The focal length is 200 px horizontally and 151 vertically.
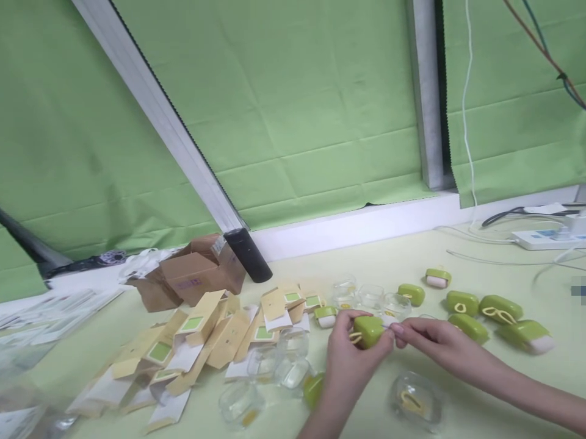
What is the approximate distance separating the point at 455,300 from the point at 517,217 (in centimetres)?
53.3

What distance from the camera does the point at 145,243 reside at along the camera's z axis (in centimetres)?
84.5

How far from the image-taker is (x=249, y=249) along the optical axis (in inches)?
22.03

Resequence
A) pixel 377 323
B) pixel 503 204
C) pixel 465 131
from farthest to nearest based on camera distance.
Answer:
pixel 503 204, pixel 465 131, pixel 377 323

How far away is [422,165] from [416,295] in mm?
561

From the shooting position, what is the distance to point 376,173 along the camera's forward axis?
644 millimetres

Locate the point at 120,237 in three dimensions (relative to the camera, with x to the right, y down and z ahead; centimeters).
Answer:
(-71.1, 9.6, 86.6)

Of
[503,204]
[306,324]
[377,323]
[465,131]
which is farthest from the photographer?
[503,204]

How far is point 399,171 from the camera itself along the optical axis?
649 mm

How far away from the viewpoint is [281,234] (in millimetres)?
709

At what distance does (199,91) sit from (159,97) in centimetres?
11.1

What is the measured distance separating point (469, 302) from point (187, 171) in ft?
2.704

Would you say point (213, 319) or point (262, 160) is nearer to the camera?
point (213, 319)

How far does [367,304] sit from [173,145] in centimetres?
77.6

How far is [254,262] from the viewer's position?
0.577 meters

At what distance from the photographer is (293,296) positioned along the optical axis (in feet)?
1.489

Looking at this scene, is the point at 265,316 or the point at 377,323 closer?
the point at 377,323

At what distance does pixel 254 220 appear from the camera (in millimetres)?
771

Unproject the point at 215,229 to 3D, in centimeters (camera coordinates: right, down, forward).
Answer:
(-32.2, 5.5, 84.8)

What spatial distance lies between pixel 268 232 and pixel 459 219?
0.649m

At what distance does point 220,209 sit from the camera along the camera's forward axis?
70.7 cm

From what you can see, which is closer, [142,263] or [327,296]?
[327,296]

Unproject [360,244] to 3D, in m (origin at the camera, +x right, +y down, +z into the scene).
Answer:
(0.235, 0.115, 0.660)
